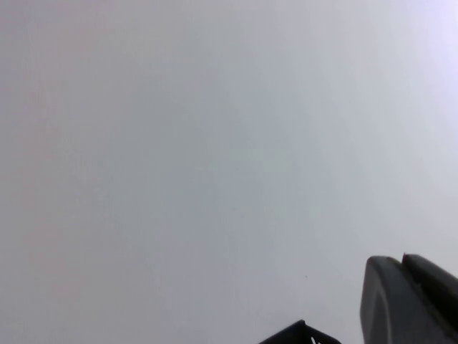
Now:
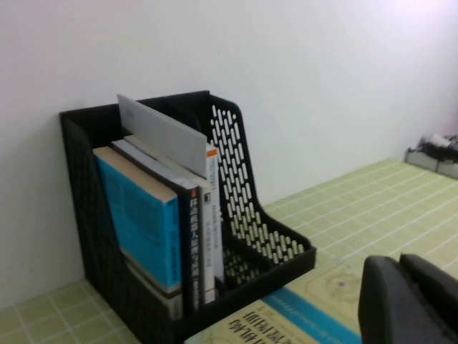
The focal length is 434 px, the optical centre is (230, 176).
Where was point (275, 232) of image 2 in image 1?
out of view
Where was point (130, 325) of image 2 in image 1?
out of view
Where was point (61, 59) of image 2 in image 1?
out of view
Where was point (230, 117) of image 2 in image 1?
out of view
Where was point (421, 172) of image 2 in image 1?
out of view
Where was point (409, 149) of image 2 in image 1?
out of view
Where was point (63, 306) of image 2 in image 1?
out of view
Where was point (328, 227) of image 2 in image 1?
out of view
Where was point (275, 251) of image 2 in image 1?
out of view
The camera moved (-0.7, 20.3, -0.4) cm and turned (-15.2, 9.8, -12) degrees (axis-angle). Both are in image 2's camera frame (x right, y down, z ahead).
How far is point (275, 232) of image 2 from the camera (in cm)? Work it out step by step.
In image 1: out of view, so can't triangulate
Estimated depth ~ 64.6 cm
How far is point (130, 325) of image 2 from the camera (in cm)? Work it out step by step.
In image 1: out of view, so can't triangulate
Estimated depth ~ 57.5 cm
